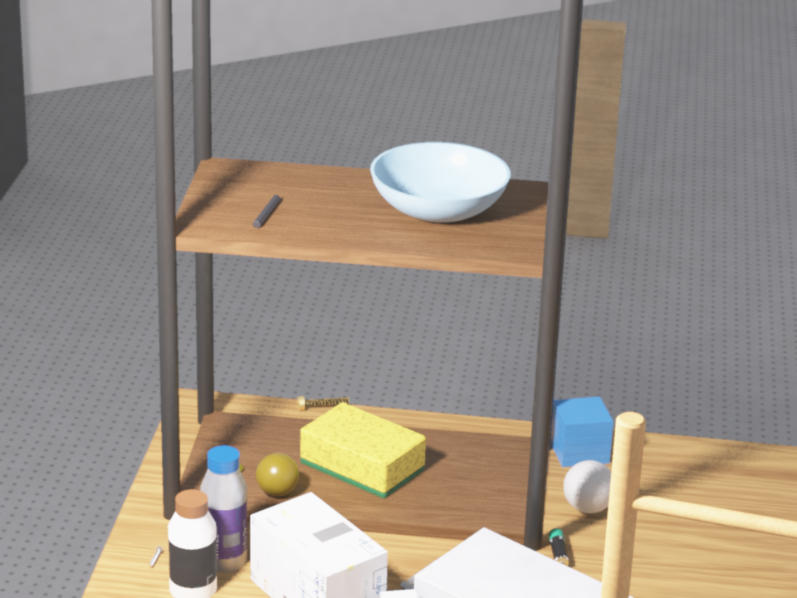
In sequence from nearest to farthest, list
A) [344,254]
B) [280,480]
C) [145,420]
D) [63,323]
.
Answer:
1. [344,254]
2. [280,480]
3. [145,420]
4. [63,323]

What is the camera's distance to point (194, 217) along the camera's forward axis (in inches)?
81.38

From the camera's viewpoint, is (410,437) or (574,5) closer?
(574,5)

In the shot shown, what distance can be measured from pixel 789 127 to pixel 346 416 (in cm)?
322.8

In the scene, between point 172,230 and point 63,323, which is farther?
point 63,323

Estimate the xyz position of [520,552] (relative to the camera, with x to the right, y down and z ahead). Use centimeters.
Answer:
(11.4, 23.8, 206.1)

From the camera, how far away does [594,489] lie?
85.35 inches

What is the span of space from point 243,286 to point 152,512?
7.513ft

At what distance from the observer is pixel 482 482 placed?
7.283 feet

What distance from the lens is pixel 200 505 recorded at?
2.009 metres

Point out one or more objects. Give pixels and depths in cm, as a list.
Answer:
- bowl [440,180]: 213.4 cm

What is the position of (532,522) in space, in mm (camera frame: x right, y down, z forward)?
(130, 217, 2121)

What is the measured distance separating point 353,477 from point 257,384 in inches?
75.64

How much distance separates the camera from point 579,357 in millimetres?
4237

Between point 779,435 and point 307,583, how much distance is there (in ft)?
7.071

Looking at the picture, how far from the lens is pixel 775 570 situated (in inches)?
83.52

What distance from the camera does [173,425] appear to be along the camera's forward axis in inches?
83.27

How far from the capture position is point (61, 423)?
396.3cm
